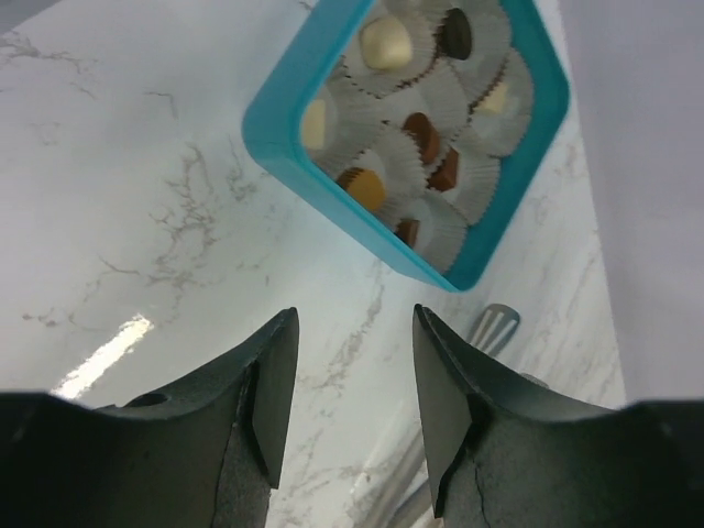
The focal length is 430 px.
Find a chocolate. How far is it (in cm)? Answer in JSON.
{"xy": [416, 125], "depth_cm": 28.0}
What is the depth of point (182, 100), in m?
0.22
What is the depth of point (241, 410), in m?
0.08
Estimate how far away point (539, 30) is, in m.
0.30
